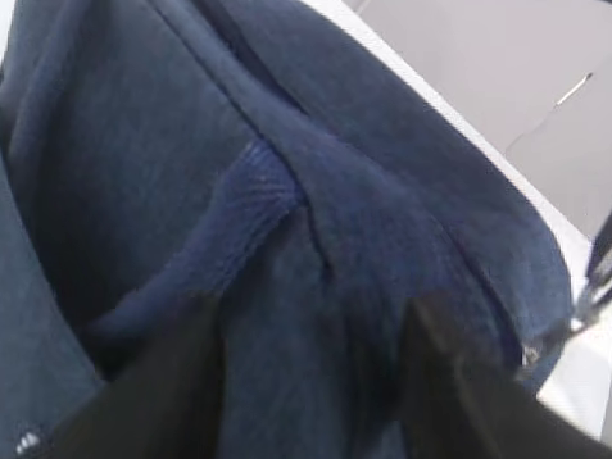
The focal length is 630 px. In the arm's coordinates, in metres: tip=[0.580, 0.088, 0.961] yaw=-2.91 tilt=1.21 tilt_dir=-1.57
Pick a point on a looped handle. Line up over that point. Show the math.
Looped handle: pixel (238, 209)
Where the gripper would land: (312, 340)
Error right in the image ≈ -0.019 m
Error up in the image ≈ 0.024 m
Image right, in the arm's axes = (cos(yaw), sin(yaw)) = (cos(-2.91), sin(-2.91)) = (-0.973, -0.230)
Image up, in the arm's axes = (-sin(yaw), cos(yaw)) = (0.230, -0.973)
Move = error right × image right + error up × image up = -0.019 × (-0.973, -0.230) + 0.024 × (0.230, -0.973) = (0.024, -0.019) m
New position = tip + move = (0.580, 0.088) + (0.024, -0.019) = (0.604, 0.069) m
Length of the move = √(0.024² + (-0.019)²) = 0.031 m
Lined up before the move (within 0.02 m)? 0.031 ≥ 0.02, so no
